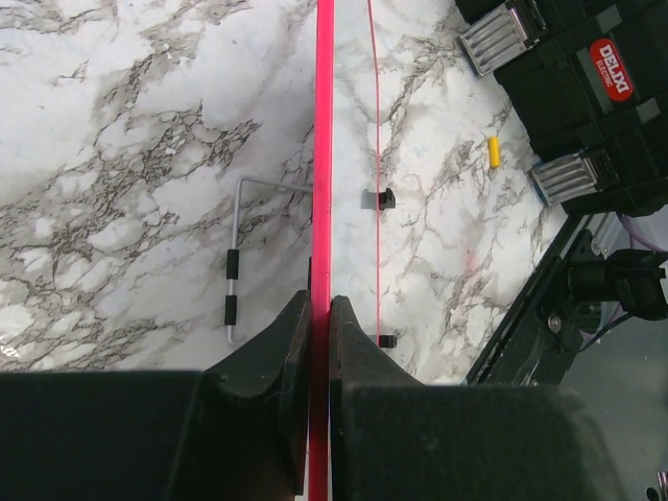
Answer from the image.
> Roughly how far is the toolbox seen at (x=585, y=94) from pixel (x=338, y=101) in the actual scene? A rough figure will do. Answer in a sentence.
Pixel (x=338, y=101) lies at a distance from the toolbox seen at (x=585, y=94) of about 32 centimeters.
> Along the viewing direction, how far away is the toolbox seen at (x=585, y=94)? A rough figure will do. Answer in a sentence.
Seen from the camera, the toolbox seen at (x=585, y=94) lies at a depth of 51 centimeters.
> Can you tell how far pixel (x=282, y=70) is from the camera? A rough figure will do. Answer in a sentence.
The camera is separated from pixel (x=282, y=70) by 41 centimeters.
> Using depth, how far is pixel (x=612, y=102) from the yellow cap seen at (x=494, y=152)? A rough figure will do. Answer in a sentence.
A straight line from pixel (x=612, y=102) to the yellow cap seen at (x=494, y=152) would be 15 centimeters long.
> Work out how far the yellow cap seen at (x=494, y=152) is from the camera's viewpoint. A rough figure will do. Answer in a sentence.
From the viewpoint of this photo, the yellow cap seen at (x=494, y=152) is 57 centimeters away.
